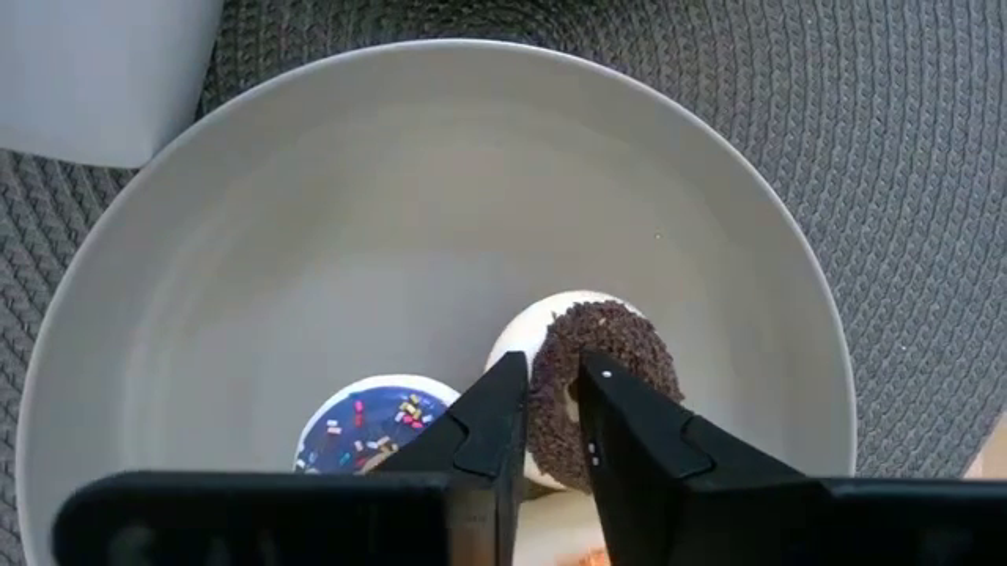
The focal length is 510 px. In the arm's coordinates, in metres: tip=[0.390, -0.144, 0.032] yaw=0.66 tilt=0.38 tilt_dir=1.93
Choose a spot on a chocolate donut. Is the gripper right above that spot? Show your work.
Chocolate donut: at (627, 341)
Going straight down, the gripper lands at: (553, 376)
Offset right in the image ≈ 0.017 m
Offset up in the image ≈ 0.007 m
Image right, in the arm's axes = (cos(yaw), sin(yaw)) = (cos(0.66), sin(0.66)) = (0.790, 0.613)
Image up, in the arm's axes = (-sin(yaw), cos(yaw)) = (-0.613, 0.790)
Move = offset right · image right + offset up · image up = 0.017 · (0.790, 0.613) + 0.007 · (-0.613, 0.790) = (0.009, 0.016) m
New position = tip + move = (0.390, -0.144) + (0.009, 0.016) = (0.399, -0.128) m
Length of the move = √(0.009² + 0.016²) = 0.018 m
Lined up (within 0.02 m)? 0.018 < 0.02, so yes
